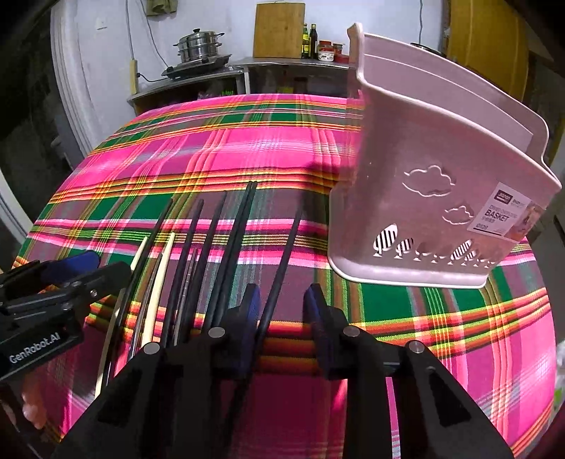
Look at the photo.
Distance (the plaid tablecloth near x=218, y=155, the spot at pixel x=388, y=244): 20 cm
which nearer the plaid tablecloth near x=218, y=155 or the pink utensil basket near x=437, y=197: the pink utensil basket
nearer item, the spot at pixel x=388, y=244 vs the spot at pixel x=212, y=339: the spot at pixel x=212, y=339
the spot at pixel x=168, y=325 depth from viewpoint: 11 cm
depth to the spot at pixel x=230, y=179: 20 cm
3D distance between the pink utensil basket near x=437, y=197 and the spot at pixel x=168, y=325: 16 cm
